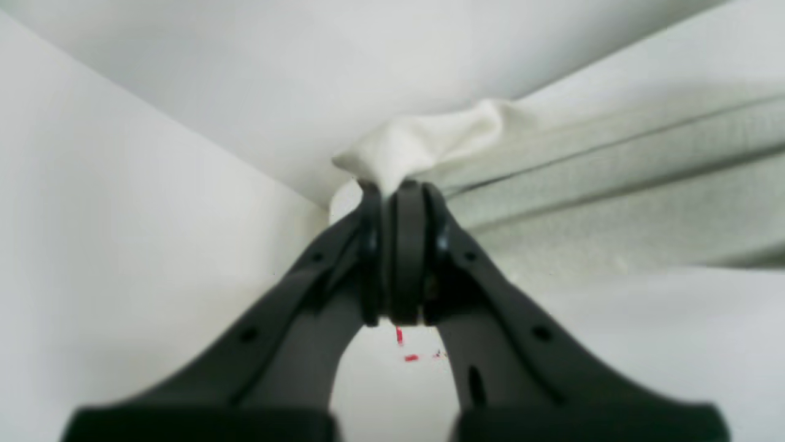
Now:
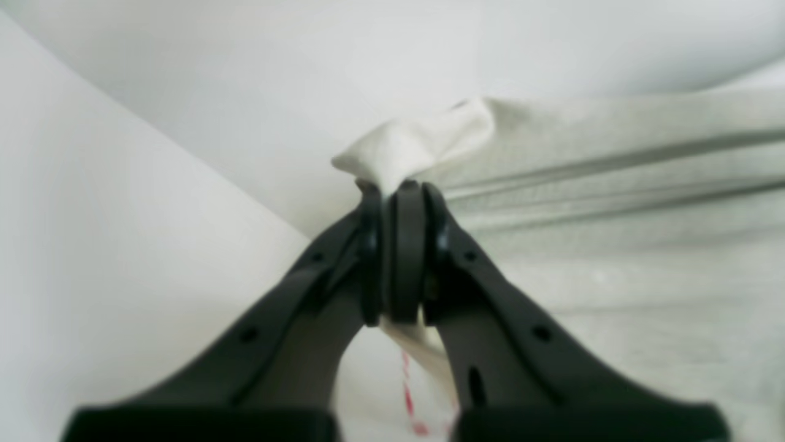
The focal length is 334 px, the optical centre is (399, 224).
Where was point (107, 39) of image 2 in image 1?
out of view
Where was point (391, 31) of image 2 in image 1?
out of view
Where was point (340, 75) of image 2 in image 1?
out of view
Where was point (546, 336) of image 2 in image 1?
on the gripper
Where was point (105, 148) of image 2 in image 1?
[18, 82]
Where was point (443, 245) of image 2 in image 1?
on the gripper
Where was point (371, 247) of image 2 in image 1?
on the gripper
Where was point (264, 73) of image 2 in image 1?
out of view
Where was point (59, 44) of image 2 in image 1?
out of view
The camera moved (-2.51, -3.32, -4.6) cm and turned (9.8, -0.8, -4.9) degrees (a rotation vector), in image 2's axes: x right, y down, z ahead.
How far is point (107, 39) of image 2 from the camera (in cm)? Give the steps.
Match in image 1: out of view, so can't triangulate
Depth by eye ≈ 45.4 cm
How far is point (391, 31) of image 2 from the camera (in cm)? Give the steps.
Match in image 1: out of view, so can't triangulate
Depth by eye ≈ 43.6 cm
